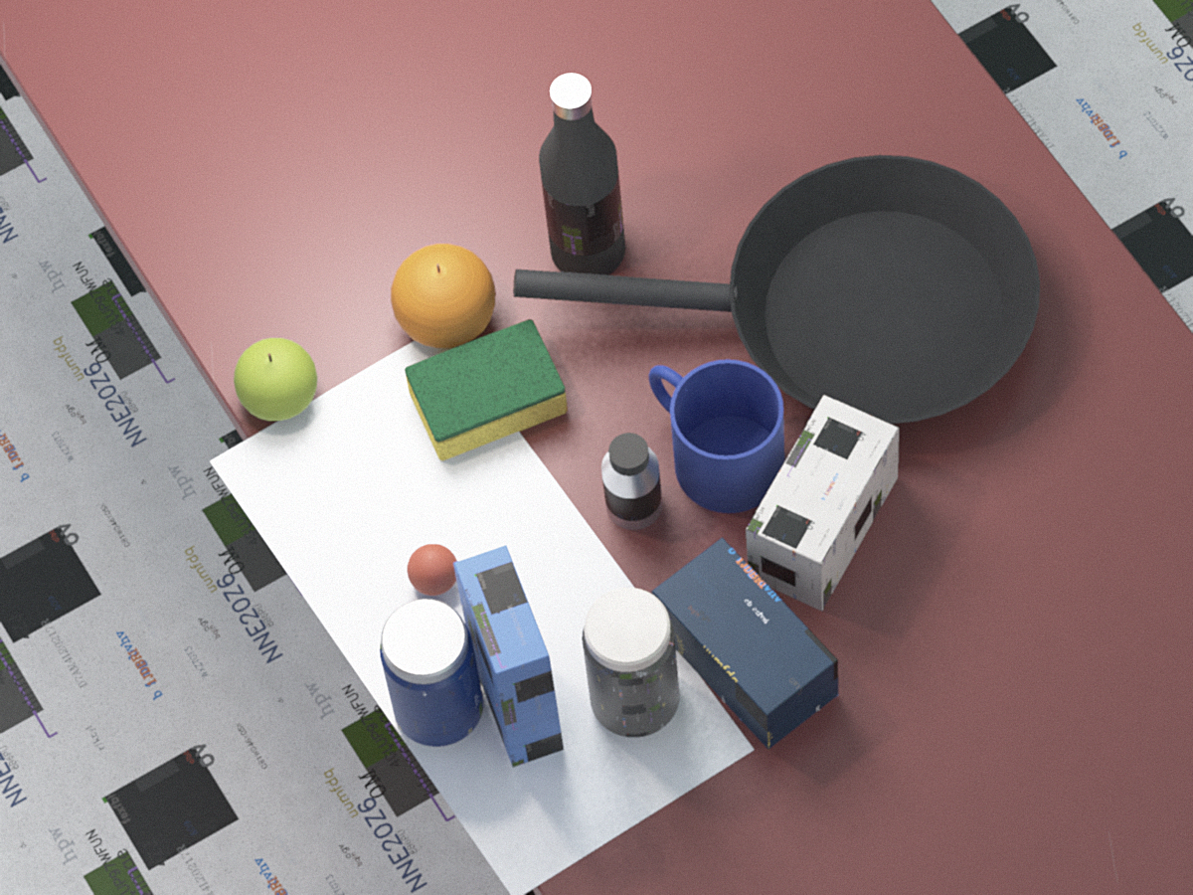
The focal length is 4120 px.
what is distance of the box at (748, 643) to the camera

About 3.03 metres from the camera.

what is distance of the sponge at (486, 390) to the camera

About 3.17 metres from the camera.

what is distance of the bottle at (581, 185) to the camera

About 3.13 metres from the camera.

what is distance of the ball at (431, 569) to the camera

About 3.11 metres from the camera.

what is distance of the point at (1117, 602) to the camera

About 3.10 metres from the camera.

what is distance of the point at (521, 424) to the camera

About 3.19 metres from the camera.

